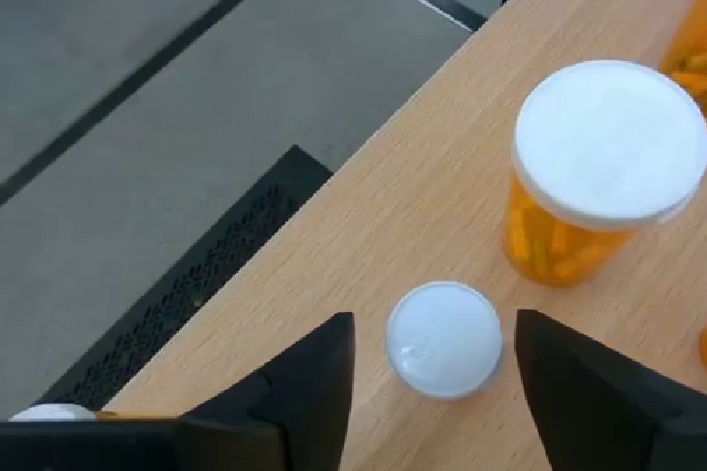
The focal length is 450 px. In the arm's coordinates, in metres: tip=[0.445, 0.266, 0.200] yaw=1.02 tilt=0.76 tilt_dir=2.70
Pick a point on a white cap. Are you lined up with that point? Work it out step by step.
White cap: at (442, 338)
Where the gripper would land if it went straight down: (434, 332)
Offset right in the image ≈ 0.002 m
Offset up in the image ≈ -0.003 m
Image right, in the arm's axes = (cos(yaw), sin(yaw)) = (cos(1.02), sin(1.02)) = (0.523, 0.852)
Image up, in the arm's axes = (-sin(yaw), cos(yaw)) = (-0.852, 0.523)
Move = offset right · image right + offset up · image up = 0.002 · (0.523, 0.852) + (-0.003) · (-0.852, 0.523) = (0.004, 0.000) m
New position = tip + move = (0.445, 0.266) + (0.004, 0.000) = (0.449, 0.266) m
Distance to move = √(0.004² + 0.000²) = 0.004 m
Lined up (within 0.02 m)? 0.004 < 0.02, so yes
